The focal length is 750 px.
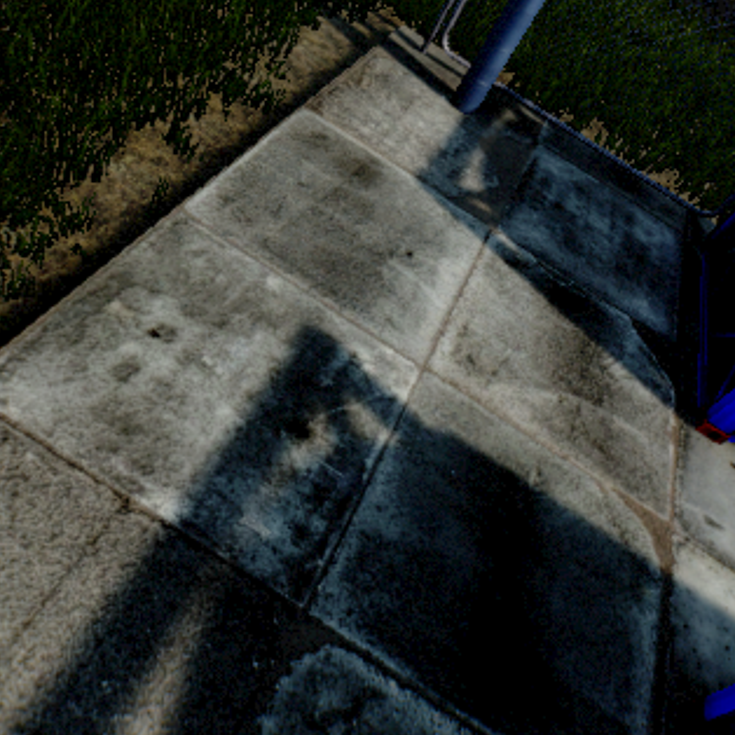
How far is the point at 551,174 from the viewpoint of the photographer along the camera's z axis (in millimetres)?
7489

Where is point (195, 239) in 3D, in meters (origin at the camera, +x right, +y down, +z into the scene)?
(-1.13, -0.86, 4.84)

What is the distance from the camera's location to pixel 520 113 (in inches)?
318

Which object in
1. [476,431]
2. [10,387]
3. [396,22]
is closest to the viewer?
[10,387]

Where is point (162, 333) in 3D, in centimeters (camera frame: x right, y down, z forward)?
(-118, -22, 430)

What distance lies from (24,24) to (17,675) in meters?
4.37

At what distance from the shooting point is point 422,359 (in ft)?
16.6

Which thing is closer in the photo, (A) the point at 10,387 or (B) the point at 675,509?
(A) the point at 10,387

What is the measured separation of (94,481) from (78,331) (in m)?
0.89

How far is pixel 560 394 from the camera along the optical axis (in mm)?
5461

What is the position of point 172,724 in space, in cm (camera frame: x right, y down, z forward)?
(-79, 141, 321)

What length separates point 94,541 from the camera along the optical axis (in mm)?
3486

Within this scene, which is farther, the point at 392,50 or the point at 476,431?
the point at 392,50

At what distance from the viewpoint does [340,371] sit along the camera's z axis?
15.4ft

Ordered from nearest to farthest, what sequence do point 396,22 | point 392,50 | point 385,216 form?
point 385,216
point 392,50
point 396,22

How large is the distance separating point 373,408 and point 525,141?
4.37 metres

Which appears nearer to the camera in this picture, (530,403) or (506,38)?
(530,403)

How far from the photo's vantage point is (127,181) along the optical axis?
16.9 feet

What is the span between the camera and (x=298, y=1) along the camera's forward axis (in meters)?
7.70

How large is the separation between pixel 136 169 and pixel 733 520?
16.1 feet

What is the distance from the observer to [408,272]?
556 cm

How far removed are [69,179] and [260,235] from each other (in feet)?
4.24

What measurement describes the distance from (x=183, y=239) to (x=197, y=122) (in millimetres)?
1588
